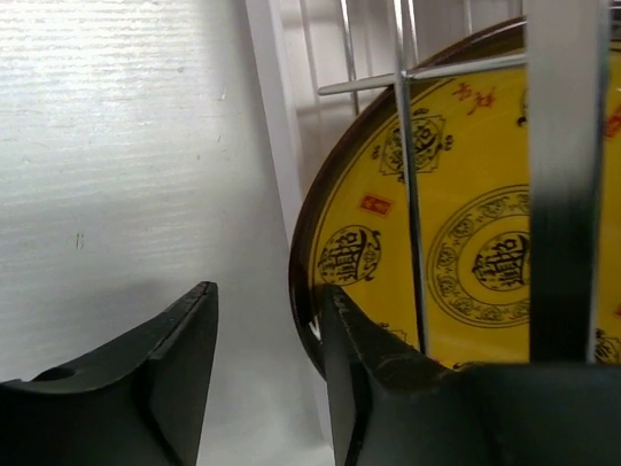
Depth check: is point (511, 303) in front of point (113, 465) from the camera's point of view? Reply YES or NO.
NO.

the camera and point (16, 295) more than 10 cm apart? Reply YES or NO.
YES.

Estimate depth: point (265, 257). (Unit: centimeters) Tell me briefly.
It's 20.8 cm away.

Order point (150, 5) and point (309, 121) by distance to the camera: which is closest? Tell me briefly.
Looks like point (150, 5).

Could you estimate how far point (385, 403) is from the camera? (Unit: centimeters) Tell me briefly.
Point (385, 403) sits about 6.7 cm away.

